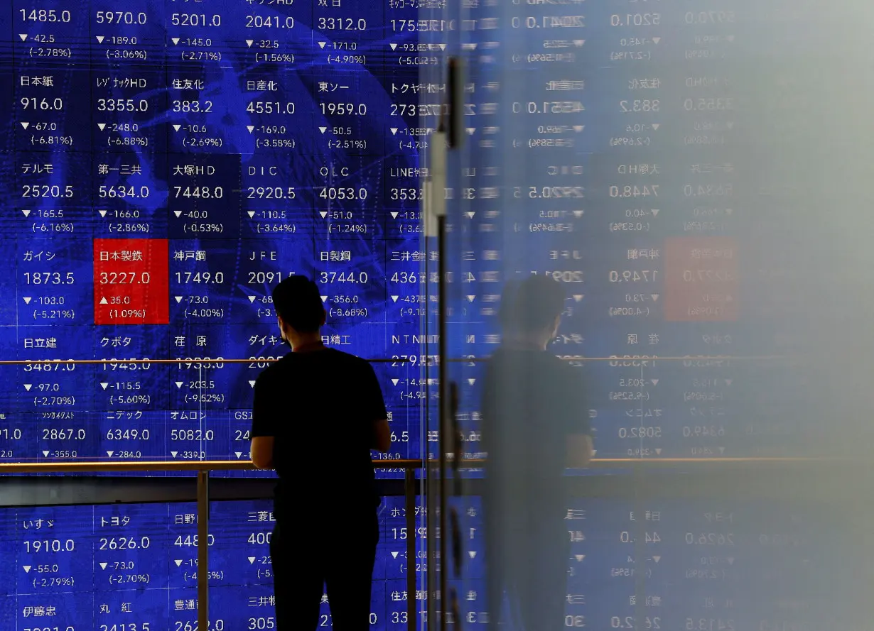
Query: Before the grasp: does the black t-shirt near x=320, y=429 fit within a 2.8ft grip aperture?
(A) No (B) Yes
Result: (B)
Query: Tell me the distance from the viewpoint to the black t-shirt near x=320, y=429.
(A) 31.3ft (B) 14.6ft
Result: (B)
